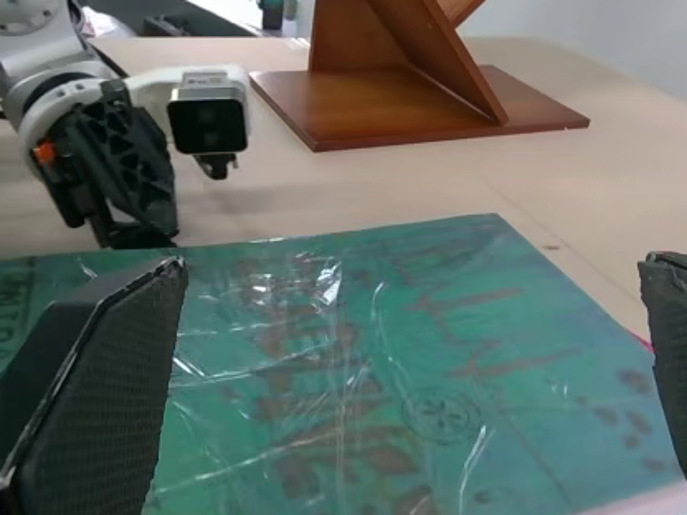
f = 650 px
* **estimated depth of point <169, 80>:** 33.3 centimetres
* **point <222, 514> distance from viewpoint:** 20.2 centimetres
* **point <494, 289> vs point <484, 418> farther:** Point <494, 289>
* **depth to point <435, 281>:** 33.3 centimetres
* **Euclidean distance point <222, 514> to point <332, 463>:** 4.0 centimetres
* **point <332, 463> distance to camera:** 22.4 centimetres
